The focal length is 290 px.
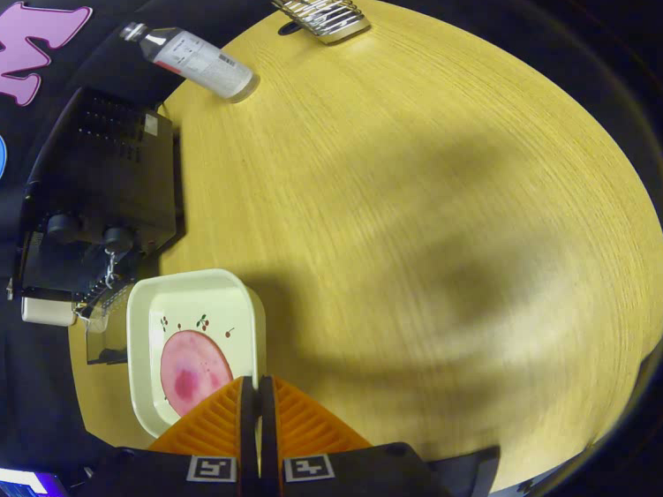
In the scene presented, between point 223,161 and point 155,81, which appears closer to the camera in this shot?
point 223,161

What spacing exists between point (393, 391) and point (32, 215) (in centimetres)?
34.8

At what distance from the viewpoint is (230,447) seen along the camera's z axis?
0.07 m

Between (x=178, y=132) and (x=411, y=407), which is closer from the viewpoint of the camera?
(x=411, y=407)

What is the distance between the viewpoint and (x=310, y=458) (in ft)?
0.21

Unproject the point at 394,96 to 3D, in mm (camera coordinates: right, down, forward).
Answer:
(61, -141, 205)

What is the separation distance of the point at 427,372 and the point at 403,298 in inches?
2.28

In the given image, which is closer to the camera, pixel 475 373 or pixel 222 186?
pixel 475 373

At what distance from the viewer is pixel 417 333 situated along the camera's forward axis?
173 millimetres

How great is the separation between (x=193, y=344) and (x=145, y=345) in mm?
57

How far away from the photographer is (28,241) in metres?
0.17

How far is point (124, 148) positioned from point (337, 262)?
294 millimetres

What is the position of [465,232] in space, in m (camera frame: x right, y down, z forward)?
(0.085, -0.012, 0.168)

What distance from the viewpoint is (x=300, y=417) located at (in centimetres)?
9.6

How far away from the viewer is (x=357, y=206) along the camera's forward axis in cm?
21.0

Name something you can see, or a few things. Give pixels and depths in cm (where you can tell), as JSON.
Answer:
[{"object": "black toaster oven", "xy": [106, 174], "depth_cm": 22.6}, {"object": "food", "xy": [194, 365], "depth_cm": 16.2}, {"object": "white square plate", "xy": [150, 323], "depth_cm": 18.8}, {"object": "pale bar handle", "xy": [48, 311], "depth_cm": 44.5}, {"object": "pale wooden bench", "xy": [433, 200], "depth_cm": 18.2}, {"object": "clear plastic bottle", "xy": [199, 61]}]

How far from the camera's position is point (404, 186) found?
19.3cm

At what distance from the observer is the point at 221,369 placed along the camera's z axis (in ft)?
0.50
